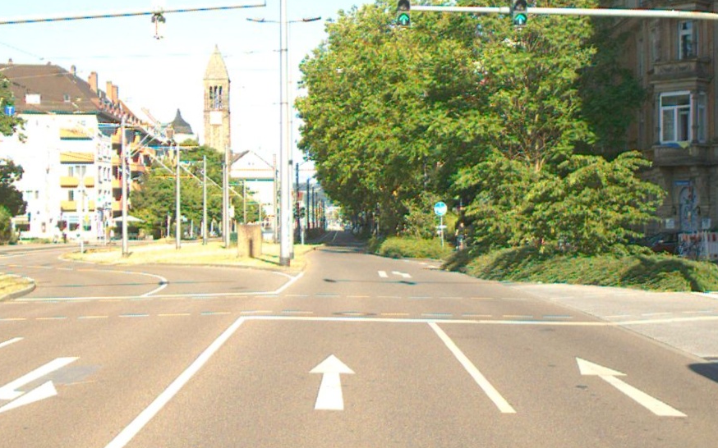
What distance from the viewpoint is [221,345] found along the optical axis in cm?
1686

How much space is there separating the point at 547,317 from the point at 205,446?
524 inches

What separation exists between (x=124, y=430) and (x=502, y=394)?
12.5 ft

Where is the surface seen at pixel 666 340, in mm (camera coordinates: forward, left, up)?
(18011, -4189, -1520)

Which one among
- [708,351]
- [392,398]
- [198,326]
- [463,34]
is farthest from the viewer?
[463,34]

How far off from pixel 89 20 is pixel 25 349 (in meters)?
10.3

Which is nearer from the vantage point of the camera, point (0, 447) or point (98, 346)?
point (0, 447)

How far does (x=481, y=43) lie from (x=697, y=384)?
172 ft

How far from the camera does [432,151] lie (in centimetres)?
6815

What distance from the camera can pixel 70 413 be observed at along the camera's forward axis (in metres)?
10.9

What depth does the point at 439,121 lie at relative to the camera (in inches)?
2512

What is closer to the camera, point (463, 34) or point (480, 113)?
point (463, 34)

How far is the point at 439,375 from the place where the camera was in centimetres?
1380

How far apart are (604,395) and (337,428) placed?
3313mm

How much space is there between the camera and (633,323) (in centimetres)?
2095

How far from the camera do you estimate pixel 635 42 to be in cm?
7127

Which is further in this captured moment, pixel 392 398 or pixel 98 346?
pixel 98 346

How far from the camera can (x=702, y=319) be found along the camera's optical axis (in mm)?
20755

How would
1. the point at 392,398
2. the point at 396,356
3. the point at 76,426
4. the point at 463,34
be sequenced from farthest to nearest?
1. the point at 463,34
2. the point at 396,356
3. the point at 392,398
4. the point at 76,426

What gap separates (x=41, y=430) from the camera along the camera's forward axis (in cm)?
1013

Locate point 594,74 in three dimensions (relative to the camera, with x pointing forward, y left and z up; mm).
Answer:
(70337, -12517, 7605)

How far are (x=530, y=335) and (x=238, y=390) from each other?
726 centimetres

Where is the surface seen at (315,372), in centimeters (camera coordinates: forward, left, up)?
(1394, 45, -149)
